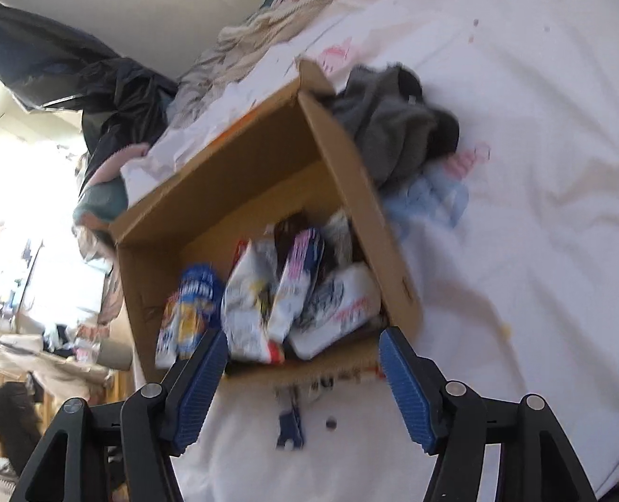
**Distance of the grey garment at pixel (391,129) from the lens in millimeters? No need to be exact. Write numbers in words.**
two hundred fifty-three millimetres

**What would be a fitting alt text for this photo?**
A robot gripper hovers over a cardboard box of packaged items on a bed.

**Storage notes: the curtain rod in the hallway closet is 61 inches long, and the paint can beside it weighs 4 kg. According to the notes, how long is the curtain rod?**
The curtain rod is 61 inches long.

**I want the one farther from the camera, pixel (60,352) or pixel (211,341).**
pixel (60,352)

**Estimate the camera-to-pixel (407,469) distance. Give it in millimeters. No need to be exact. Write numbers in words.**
one hundred seventy millimetres

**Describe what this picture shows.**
Two blue-padded gripper fingers point toward a cardboard box holding several wrapped packages, set on a white patterned sheet in a cluttered room.

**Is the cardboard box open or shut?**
The cardboard box is open.

